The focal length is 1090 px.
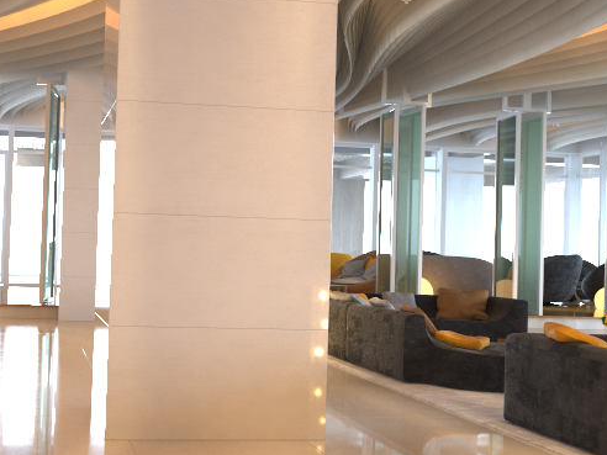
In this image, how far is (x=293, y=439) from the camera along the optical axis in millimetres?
6209

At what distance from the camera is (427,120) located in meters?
21.1

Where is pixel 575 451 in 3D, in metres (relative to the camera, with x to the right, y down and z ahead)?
(1.49, 1.23, 6.15)

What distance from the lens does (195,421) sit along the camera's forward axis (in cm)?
607

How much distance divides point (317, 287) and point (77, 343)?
614 centimetres

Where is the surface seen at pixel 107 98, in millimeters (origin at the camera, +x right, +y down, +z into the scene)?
(-1210, -802, 6692)

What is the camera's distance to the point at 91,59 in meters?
14.7

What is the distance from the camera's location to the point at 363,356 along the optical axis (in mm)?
10096

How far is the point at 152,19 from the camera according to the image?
605 centimetres

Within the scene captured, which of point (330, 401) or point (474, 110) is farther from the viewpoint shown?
point (474, 110)

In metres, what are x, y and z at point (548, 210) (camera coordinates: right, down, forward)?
(5.58, -0.40, 25.50)

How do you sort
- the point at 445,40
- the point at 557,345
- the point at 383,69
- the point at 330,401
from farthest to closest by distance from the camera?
the point at 383,69, the point at 445,40, the point at 330,401, the point at 557,345

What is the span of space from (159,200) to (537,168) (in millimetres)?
12399

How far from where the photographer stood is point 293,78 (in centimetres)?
624

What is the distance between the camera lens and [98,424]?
645 centimetres

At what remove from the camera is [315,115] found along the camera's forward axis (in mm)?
6272

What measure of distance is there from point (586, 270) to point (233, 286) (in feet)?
62.8

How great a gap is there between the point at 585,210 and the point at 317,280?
1994 cm

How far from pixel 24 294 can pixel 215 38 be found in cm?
1338

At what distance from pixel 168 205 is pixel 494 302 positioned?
8299mm

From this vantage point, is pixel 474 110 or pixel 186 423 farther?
pixel 474 110

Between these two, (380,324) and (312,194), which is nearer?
(312,194)

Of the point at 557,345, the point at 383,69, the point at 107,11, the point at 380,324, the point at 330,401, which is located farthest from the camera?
the point at 383,69
